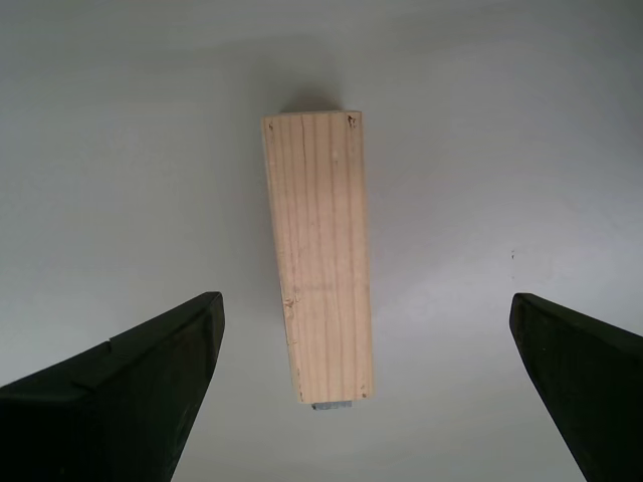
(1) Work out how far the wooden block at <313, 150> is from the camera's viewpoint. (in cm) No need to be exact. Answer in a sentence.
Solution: The z-distance from the camera to the wooden block at <313, 150> is 14 centimetres.
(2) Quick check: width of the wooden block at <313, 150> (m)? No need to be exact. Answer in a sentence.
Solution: Measured across, the wooden block at <313, 150> comes to 0.03 metres.
